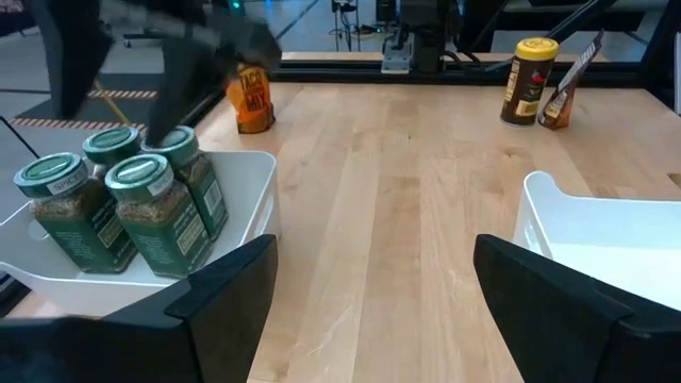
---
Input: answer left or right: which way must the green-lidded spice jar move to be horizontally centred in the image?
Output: Right
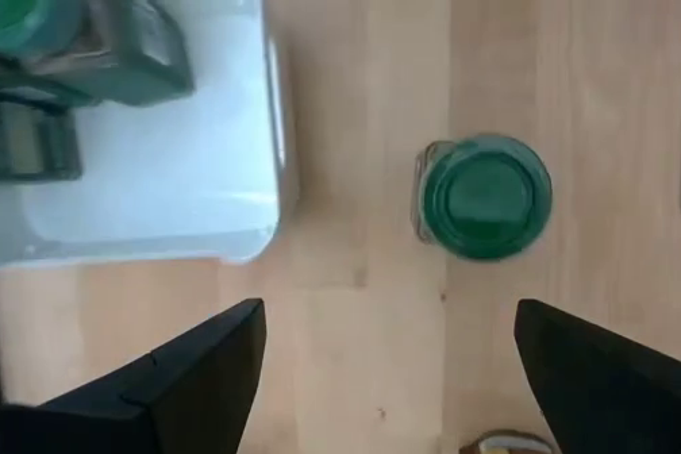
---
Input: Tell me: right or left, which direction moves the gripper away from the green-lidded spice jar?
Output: Left
